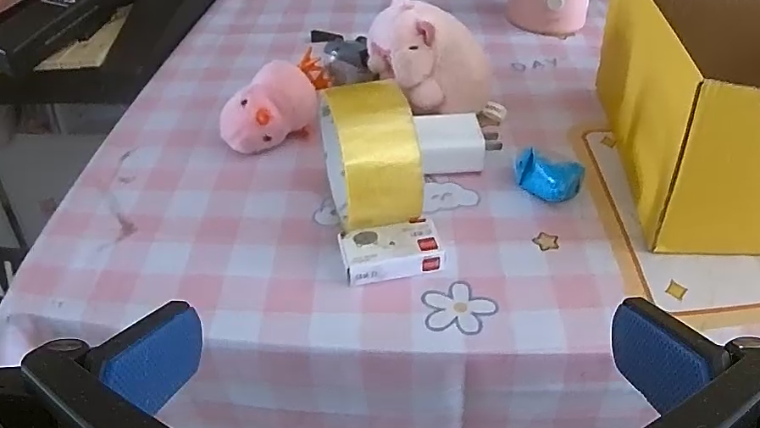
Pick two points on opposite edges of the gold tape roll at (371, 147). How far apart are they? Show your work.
True size ≈ 8.1 cm
Edges: (362, 83), (382, 225)
Size in the image = √((382 − 362)² + (225 − 83)²) = 143 px
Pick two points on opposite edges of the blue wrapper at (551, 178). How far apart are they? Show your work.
True size ≈ 4.5 cm
Edges: (514, 166), (579, 188)
Size in the image = √((579 − 514)² + (188 − 166)²) = 69 px
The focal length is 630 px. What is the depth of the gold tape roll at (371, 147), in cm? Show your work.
Distance = focal length × true size ÷ size in the image = 630 × 8.1 ÷ 143 = 35.7 cm
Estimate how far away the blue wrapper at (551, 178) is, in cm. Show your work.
Distance = focal length × true size ÷ size in the image = 630 × 4.5 ÷ 69 = 41.1 cm
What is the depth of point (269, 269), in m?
0.354
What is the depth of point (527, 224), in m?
0.392
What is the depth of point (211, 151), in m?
0.452
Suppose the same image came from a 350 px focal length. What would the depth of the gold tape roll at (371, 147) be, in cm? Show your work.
Distance = focal length × true size ÷ size in the image = 350 × 8.1 ÷ 143 = 19.8 cm
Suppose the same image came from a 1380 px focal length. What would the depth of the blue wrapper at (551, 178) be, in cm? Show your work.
Distance = focal length × true size ÷ size in the image = 1380 × 4.5 ÷ 69 = 90.0 cm
